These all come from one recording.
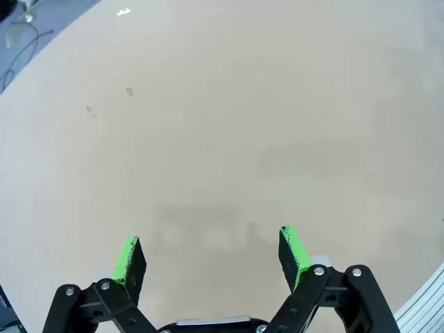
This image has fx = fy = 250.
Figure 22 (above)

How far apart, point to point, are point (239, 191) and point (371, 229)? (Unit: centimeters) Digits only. 15.6
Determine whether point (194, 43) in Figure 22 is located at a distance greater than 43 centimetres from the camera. no
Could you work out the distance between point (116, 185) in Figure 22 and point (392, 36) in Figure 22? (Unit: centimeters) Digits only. 42.3
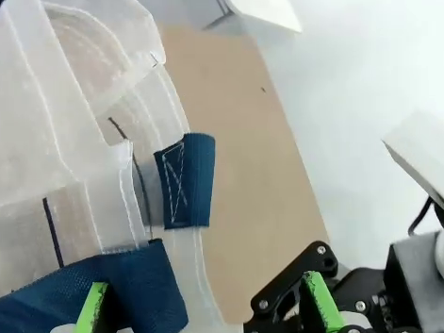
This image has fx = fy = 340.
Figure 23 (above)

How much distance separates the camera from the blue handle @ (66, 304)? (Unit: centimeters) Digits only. 12.9
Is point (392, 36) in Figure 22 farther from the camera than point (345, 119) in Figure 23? no
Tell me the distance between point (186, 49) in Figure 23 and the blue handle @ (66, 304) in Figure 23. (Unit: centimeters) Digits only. 57.1
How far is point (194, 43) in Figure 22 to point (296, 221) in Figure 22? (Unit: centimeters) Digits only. 23.7
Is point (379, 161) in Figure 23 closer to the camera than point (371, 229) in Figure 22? no
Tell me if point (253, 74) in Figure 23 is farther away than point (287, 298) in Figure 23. yes
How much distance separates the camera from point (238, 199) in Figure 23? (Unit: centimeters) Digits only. 61.5
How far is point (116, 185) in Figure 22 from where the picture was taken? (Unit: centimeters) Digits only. 26.8
